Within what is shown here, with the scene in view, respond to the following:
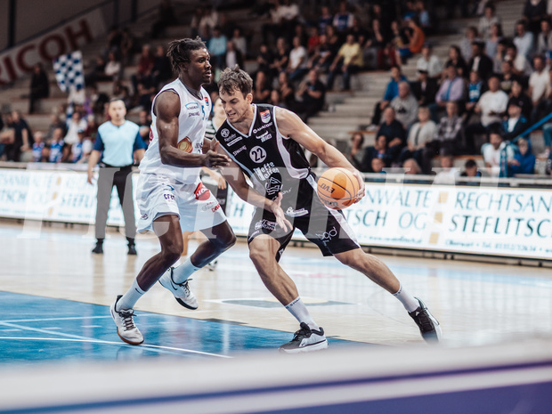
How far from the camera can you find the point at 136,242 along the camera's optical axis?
16054mm

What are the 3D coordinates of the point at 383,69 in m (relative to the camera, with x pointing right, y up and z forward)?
(2.56, 3.29, 20.34)

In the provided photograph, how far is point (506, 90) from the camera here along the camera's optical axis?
53.8 ft

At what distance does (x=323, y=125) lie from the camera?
19925mm

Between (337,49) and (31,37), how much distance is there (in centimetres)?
1462

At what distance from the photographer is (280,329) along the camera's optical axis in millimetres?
6981

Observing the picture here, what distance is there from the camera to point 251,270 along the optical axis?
38.6 feet

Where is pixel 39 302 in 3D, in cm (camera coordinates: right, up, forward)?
(-232, -93, 836)

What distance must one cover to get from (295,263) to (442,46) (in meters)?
9.05

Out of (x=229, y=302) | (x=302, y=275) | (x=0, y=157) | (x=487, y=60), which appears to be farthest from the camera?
(x=0, y=157)

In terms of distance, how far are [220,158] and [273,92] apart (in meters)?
12.9

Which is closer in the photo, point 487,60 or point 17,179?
point 487,60

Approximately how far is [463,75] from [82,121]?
1068 centimetres

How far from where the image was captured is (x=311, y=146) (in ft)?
19.0

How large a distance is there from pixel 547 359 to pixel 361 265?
4481mm

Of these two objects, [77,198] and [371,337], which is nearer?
[371,337]

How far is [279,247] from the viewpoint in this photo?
6.02 meters

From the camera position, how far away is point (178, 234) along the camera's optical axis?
6.15 metres

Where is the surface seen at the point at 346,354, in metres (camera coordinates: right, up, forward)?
(0.12, -0.25, 1.45)

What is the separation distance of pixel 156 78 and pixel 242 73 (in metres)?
17.3

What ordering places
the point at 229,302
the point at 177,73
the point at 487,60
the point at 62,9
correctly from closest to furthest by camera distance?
1. the point at 177,73
2. the point at 229,302
3. the point at 487,60
4. the point at 62,9

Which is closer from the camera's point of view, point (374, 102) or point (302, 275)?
point (302, 275)

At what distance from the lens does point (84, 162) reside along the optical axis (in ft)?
66.9
